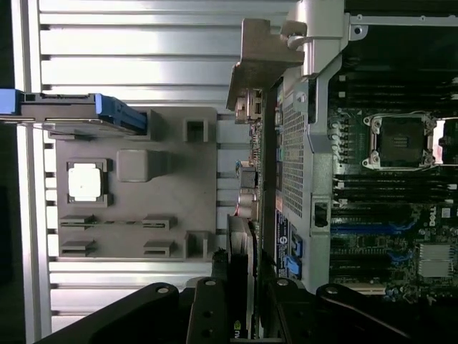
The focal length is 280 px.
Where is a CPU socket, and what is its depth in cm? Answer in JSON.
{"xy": [401, 137], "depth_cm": 37.0}
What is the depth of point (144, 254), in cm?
37.2
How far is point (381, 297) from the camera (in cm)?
37.8
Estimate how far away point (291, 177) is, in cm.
29.2
